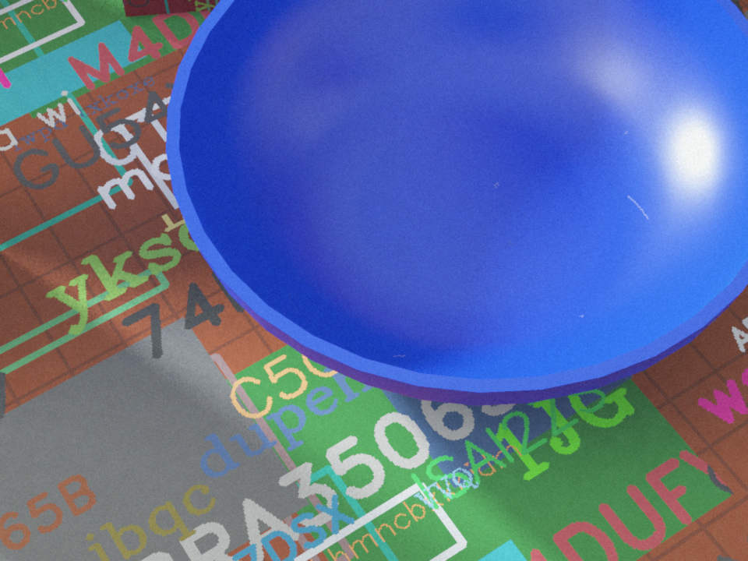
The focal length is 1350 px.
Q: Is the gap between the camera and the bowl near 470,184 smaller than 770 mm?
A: Yep.
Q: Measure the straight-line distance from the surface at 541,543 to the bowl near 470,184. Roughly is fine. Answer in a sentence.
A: The distance from the surface at 541,543 to the bowl near 470,184 is 96 mm.
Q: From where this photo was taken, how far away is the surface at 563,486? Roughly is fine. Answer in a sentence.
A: The estimated depth of the surface at 563,486 from the camera is 304 mm.
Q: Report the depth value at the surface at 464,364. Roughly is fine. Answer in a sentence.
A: Seen from the camera, the surface at 464,364 lies at a depth of 310 mm.
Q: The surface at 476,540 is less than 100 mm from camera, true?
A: Nope.
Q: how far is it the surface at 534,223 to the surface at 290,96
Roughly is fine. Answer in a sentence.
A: The distance from the surface at 534,223 to the surface at 290,96 is 71 mm.
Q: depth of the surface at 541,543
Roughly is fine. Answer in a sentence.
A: The depth of the surface at 541,543 is 297 mm.
